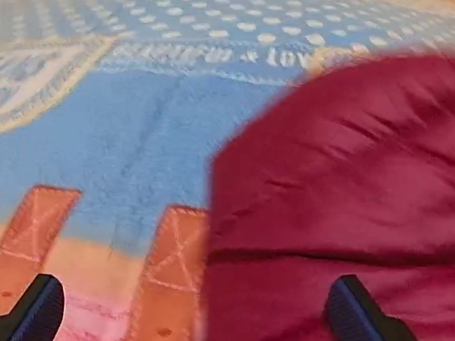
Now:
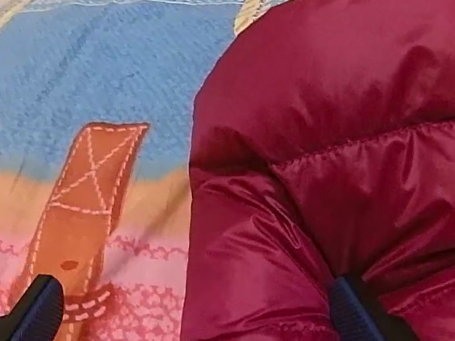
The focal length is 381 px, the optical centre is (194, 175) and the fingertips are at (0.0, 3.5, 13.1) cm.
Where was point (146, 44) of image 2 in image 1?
[216, 125]
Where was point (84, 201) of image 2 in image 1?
[174, 278]
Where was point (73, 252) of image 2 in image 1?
[167, 322]
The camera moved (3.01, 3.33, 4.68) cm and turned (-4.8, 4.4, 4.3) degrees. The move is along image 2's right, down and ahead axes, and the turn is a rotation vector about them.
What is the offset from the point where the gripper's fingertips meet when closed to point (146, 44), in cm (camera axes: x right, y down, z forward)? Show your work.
Match in image 1: (216, 125)
Lens distortion: too large to triangulate
Depth ~ 30.5 cm
Right of the camera ~ -4.1 cm
Down from the camera ~ -11.0 cm
From the fingertips = (right, down, depth) - fingertips = (-4.1, -11.0, 30.5) - (0.0, 3.5, 13.1) = (-4.1, -14.5, 17.4) cm
If I closed now, would that point be between the fingertips? no
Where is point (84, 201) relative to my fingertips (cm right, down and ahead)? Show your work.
Match in image 1: (174, 278)
Lens distortion: small
With the camera's turn undone = (174, 278) rotated by (4.8, -4.4, -4.3) degrees = (152, 247)
Parallax in x = 152 - 84 = 68 px
Pixels from centre = 152 - 194 = -42 px
Depth = (focal length * move right - pixels from centre * move ahead) / parallax = (381 * 3.01 - (-42) * 4.68) / 68 = (1146.81 - (-196.56)) / 68 = 1343.37 / 68 = 19.8 cm
Right of the camera ~ -5.9 cm
Down from the camera ~ 1.4 cm
From the fingertips = (right, down, depth) - fingertips = (-5.9, 1.4, 19.8) - (0.0, 3.5, 13.1) = (-5.9, -2.1, 6.7) cm
If I closed now, would that point be between the fingertips? no
